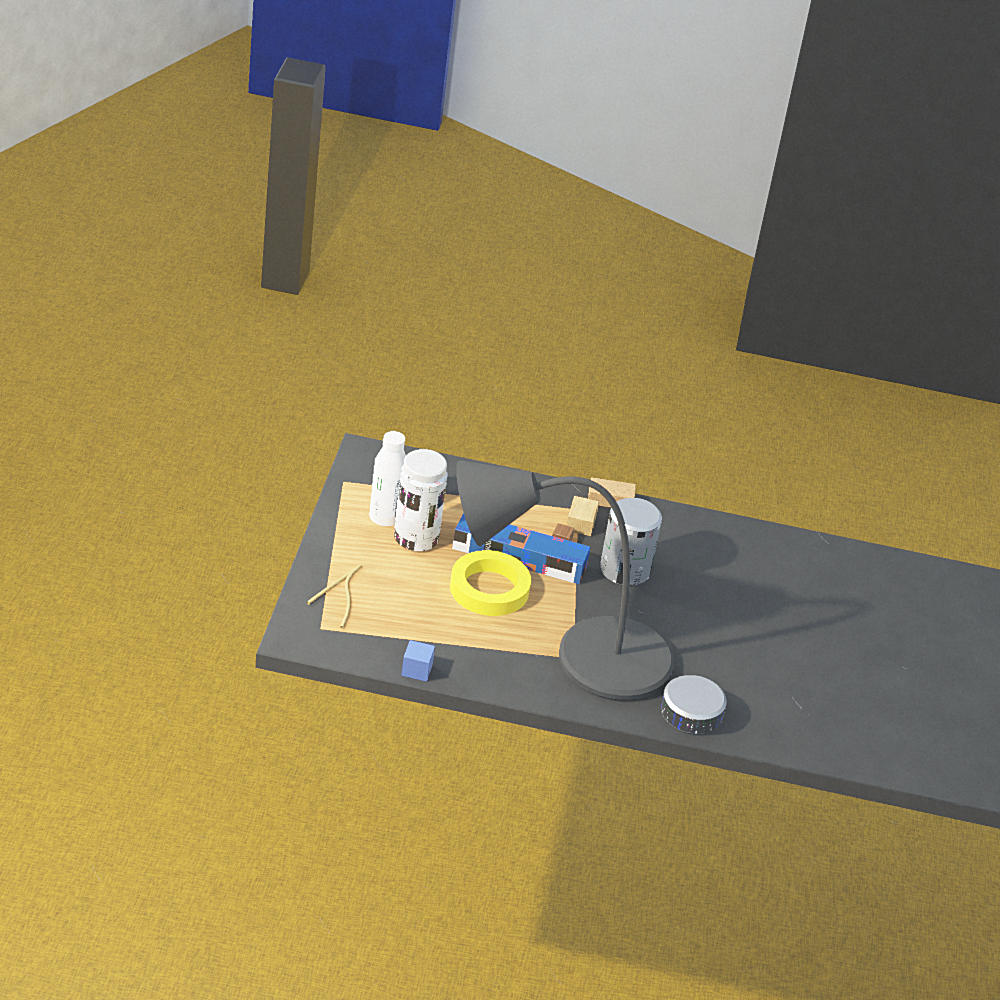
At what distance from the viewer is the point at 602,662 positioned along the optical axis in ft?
10.55

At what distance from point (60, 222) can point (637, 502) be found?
256.1cm

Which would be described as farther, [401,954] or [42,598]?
[42,598]

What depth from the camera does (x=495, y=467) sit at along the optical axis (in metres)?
3.05

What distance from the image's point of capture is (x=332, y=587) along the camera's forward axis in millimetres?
3296

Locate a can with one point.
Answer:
(693, 704)

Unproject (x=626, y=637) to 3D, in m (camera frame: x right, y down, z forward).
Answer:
(0.176, 0.191, 3.262)

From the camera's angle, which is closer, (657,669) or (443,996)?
(657,669)

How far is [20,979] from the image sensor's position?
379.4cm

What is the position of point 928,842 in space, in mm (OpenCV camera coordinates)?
(779, 623, 4270)

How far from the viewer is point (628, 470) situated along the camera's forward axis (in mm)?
5021

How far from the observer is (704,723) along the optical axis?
3140mm

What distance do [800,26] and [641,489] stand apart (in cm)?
118.5

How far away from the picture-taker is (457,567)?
3.33m

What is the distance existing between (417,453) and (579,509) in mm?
278

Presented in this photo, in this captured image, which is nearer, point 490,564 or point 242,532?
point 490,564

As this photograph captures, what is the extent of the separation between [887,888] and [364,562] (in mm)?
1347

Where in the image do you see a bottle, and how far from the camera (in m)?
(387, 479), 3.362 m

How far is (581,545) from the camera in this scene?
3375mm
